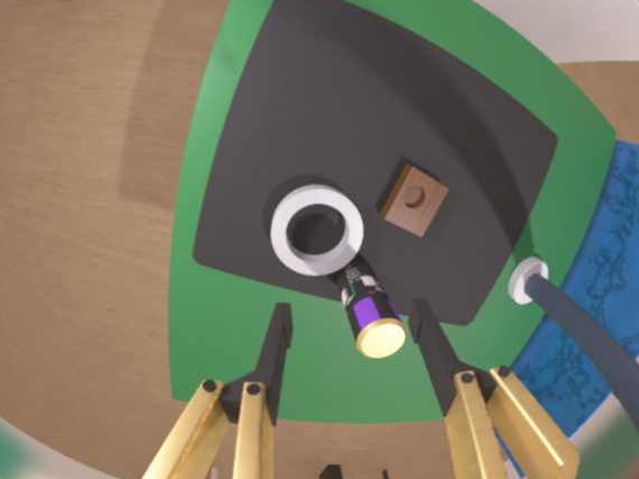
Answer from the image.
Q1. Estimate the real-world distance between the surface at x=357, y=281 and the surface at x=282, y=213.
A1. About 118 mm.

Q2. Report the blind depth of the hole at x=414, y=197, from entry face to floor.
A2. About 8 mm.

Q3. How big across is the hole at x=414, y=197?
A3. About 30 mm.

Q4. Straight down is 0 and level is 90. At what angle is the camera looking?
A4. About 23 deg.

